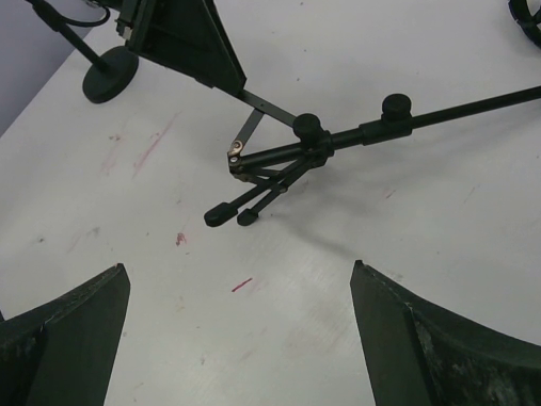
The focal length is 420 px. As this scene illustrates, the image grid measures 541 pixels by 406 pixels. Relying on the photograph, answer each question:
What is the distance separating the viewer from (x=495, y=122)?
1.217 ft

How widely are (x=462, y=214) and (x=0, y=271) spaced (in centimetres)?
60.6

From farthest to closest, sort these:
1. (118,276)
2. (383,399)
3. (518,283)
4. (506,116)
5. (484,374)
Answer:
(506,116) → (518,283) → (118,276) → (383,399) → (484,374)

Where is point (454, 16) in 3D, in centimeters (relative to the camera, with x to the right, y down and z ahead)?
(19.0, -19.3, 44.3)

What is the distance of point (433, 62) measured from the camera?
1.403ft

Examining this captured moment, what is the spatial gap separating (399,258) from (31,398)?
0.31 m

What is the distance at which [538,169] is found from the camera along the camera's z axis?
33.7cm

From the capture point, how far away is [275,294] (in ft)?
1.26

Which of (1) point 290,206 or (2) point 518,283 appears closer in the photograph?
(2) point 518,283

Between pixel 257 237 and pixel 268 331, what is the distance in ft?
0.32

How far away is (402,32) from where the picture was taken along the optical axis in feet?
1.52

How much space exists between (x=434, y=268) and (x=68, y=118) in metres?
0.62

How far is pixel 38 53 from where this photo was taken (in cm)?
80.6

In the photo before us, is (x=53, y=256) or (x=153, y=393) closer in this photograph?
(x=153, y=393)

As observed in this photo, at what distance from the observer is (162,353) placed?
40.6 centimetres

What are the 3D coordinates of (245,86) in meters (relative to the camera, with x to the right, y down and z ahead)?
(-0.031, -0.146, 0.533)

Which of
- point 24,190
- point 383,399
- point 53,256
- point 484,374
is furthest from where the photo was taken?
point 24,190

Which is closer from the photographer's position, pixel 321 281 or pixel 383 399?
pixel 383 399

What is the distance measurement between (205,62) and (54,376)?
0.27 meters

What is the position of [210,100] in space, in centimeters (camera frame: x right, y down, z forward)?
(-7.9, -13.4, 55.3)

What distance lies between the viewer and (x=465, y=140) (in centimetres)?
37.5

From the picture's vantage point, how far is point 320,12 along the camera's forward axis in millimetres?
538

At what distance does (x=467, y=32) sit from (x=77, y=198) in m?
0.52
